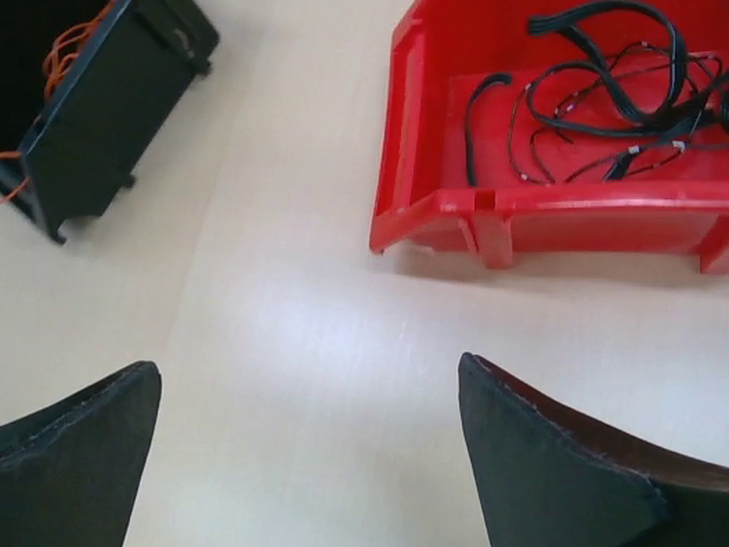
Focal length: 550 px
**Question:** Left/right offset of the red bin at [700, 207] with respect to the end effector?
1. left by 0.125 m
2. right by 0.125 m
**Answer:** 2

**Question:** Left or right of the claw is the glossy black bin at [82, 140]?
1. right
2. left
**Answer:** 2

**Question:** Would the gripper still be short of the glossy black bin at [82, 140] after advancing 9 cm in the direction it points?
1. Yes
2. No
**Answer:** 1

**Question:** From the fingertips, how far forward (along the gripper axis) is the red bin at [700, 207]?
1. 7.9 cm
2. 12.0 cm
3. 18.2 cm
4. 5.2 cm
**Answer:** 4

